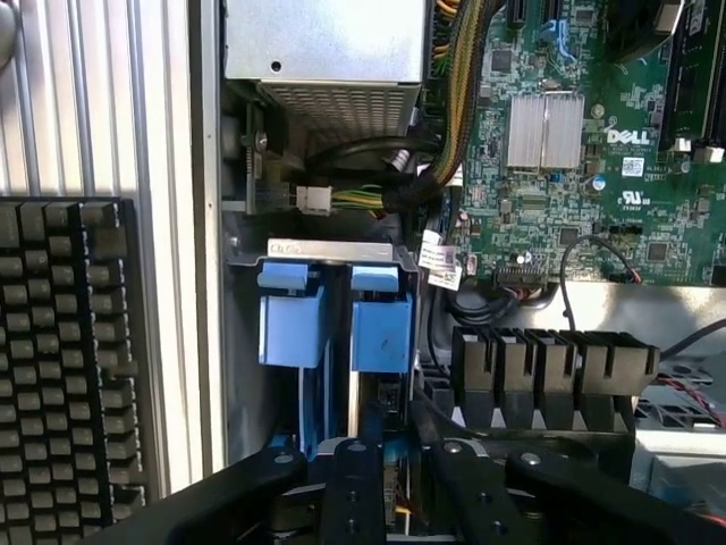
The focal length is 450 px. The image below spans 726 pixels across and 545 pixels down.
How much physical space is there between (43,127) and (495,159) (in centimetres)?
31.5

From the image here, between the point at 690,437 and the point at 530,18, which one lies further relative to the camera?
the point at 530,18

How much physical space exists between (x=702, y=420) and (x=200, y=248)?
26.6 cm

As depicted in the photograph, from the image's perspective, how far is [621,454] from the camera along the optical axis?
0.23 m

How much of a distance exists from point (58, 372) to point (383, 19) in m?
0.31

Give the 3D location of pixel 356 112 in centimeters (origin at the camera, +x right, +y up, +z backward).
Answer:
(-0.2, 6.8, -18.5)

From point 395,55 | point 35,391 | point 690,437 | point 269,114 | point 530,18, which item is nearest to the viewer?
point 395,55

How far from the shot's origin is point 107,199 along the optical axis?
30.2 centimetres

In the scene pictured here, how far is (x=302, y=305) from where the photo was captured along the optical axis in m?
0.16

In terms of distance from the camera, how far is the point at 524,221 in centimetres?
29.0

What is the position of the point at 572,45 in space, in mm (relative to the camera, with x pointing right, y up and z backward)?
(129, 142, -272)

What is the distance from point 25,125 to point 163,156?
0.10m

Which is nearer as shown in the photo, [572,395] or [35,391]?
[572,395]

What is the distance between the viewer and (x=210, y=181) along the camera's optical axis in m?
0.14

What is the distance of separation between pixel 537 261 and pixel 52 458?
0.37 m

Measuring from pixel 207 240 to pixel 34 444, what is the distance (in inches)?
11.21

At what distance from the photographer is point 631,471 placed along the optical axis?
22.9 centimetres

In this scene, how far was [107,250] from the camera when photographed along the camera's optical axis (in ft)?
0.98

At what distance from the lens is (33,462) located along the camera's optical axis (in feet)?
1.06

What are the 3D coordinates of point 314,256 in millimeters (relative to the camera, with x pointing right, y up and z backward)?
(-17, 8, -160)

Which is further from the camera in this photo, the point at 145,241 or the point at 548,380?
the point at 145,241

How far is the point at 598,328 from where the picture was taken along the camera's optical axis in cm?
31.1

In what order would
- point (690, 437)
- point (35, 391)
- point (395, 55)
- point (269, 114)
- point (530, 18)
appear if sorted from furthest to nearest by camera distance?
point (35, 391)
point (530, 18)
point (690, 437)
point (269, 114)
point (395, 55)
